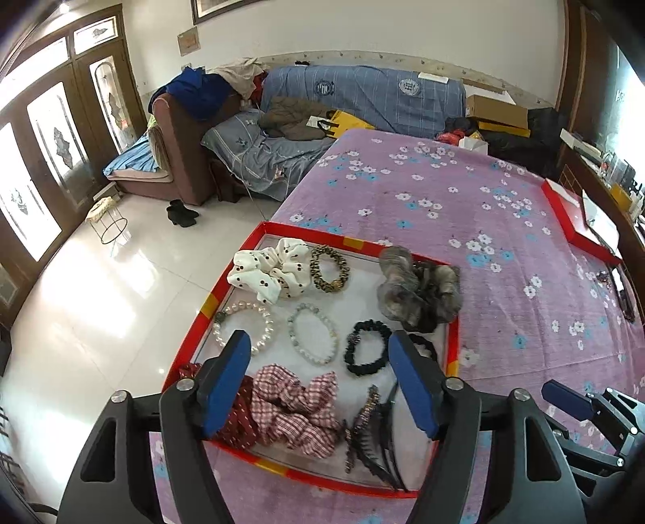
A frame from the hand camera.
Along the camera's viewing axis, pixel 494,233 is 35.7 centimetres out.
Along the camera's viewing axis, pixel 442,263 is 28.1 centimetres out.
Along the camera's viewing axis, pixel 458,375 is 22.3 centimetres out.
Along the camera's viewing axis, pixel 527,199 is 42.7 centimetres out.
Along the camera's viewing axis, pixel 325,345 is 24.6 centimetres out.
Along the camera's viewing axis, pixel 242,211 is 165.8 centimetres out.
